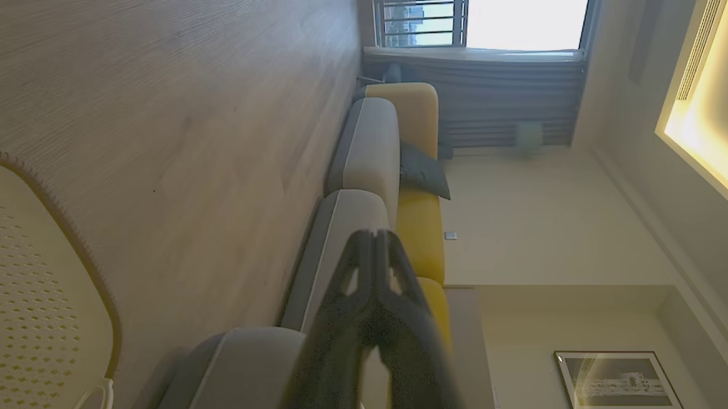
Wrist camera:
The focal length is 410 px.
[request] How much greater is the camera distance to the point at (x=650, y=320) than to the point at (x=22, y=344)?
[reply] The point at (x=650, y=320) sits 2.37 m further back.
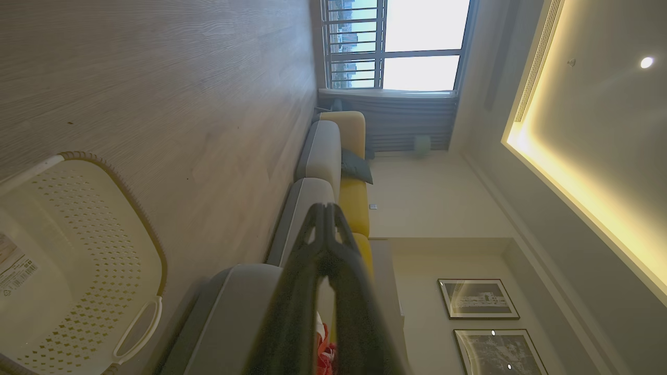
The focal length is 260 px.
[request] How much greater is the camera distance to the point at (x=475, y=71) than to the point at (x=481, y=200)?
[reply] The point at (x=475, y=71) sits 0.58 m further back.
